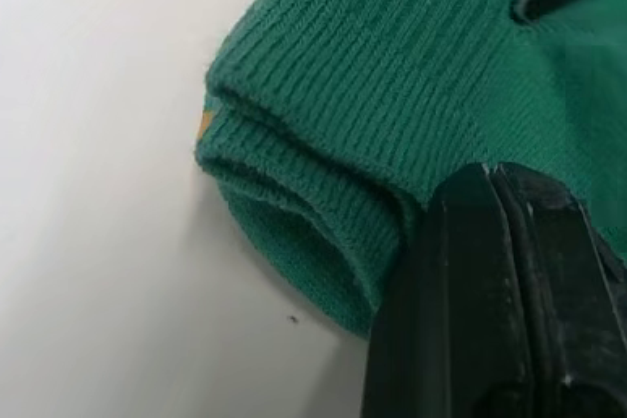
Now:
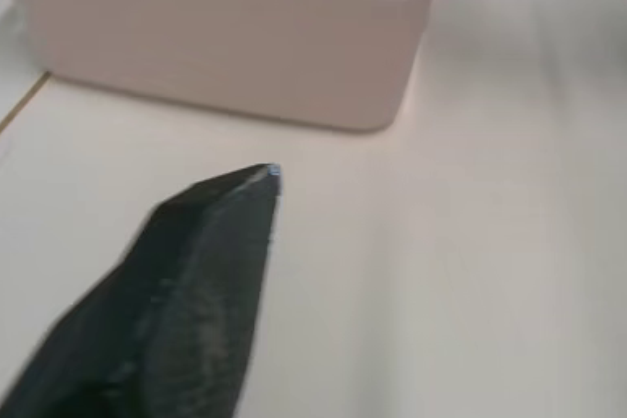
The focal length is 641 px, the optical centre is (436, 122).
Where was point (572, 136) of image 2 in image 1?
out of view
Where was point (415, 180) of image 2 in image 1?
out of view
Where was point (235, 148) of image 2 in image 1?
out of view
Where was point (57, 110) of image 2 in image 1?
out of view
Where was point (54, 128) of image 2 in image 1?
out of view
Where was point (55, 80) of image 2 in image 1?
out of view
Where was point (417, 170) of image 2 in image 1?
out of view
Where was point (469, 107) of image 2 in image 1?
out of view
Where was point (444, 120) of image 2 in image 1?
out of view
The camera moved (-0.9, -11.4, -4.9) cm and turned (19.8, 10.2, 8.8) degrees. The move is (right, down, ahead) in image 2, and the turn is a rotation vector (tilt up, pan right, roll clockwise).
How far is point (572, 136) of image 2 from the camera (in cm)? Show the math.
Same point in image 1: out of view, so can't triangulate
Depth by eye ≈ 39.8 cm
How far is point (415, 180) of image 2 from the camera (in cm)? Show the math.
Same point in image 1: out of view, so can't triangulate
Depth by eye ≈ 35.2 cm
